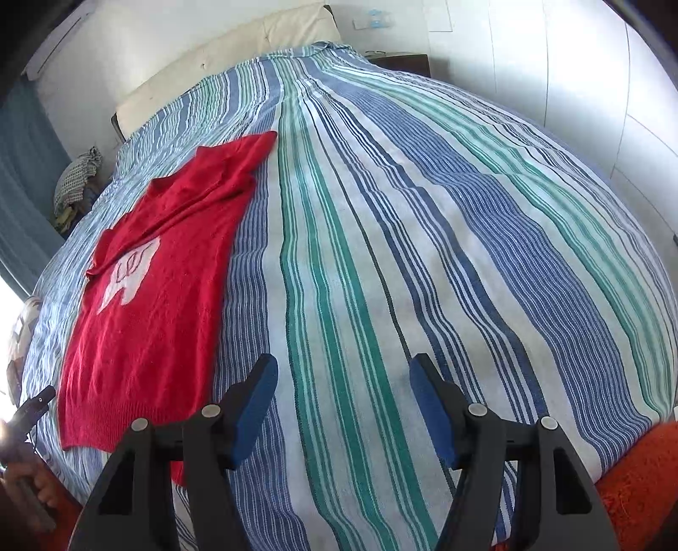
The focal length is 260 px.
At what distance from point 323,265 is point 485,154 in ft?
0.641

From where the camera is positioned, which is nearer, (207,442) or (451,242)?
(207,442)

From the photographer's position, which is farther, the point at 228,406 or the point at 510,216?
the point at 510,216

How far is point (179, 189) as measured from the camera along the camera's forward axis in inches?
13.13

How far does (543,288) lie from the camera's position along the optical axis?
0.408 ft

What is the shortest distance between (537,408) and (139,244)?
1.455ft

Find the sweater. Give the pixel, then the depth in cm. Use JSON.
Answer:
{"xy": [157, 305], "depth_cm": 18.8}

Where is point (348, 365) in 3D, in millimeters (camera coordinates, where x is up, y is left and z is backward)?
(-39, -3, -132)

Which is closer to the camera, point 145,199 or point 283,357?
point 283,357

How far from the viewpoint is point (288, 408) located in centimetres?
12.6

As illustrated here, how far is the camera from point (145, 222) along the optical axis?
314 millimetres

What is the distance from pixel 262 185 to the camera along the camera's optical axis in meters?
0.273

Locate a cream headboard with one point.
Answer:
[237,55]

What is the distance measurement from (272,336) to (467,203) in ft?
0.555

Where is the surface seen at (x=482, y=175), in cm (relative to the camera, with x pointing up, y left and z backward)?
(10.1, -12.2, -18.7)

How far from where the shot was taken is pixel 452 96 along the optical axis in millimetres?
291

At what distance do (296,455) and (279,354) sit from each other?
59 millimetres

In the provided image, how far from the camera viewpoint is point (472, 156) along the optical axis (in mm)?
206

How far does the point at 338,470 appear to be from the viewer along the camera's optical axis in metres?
0.102
